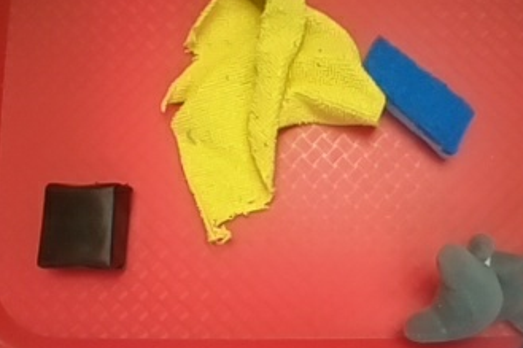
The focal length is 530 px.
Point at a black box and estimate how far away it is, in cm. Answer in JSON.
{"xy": [85, 228], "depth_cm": 26.7}
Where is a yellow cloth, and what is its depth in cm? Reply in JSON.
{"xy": [256, 91], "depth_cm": 27.7}
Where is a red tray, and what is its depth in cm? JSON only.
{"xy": [310, 331], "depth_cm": 28.6}
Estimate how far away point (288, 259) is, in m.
0.288
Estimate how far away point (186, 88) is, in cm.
28.8
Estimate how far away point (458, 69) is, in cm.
29.9
